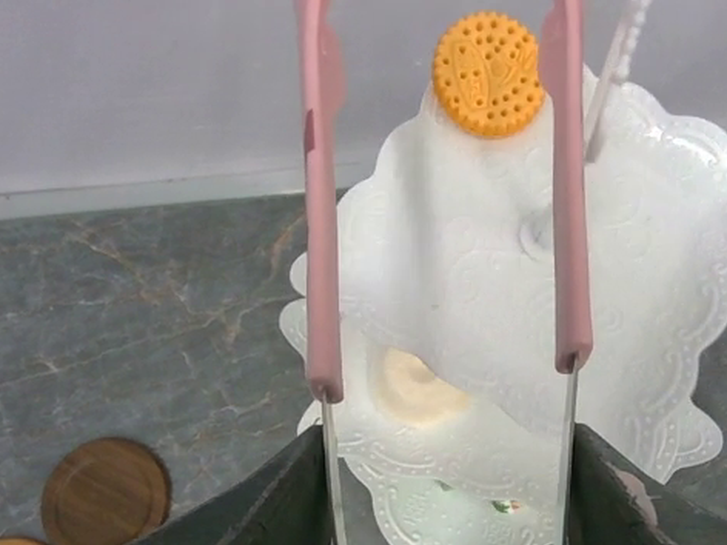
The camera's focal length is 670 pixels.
**Question:** If the white stand at pixel [687, 216] were knocked straight sideways toward the farther of the photo's left and right edges, which edge would it head for, right or left?
A) left
B) right
**Answer:** A)

**Question:** If you cut the picture in two and binned the half without the part of the white stand at pixel [687, 216], which half, right or left, did you bin?
A) right
B) left
**Answer:** B)

**Question:** Say someone nudges the orange biscuit at pixel [487, 76] straight toward the middle of the picture. Would it slide left or right?
A) left
B) right
**Answer:** A)

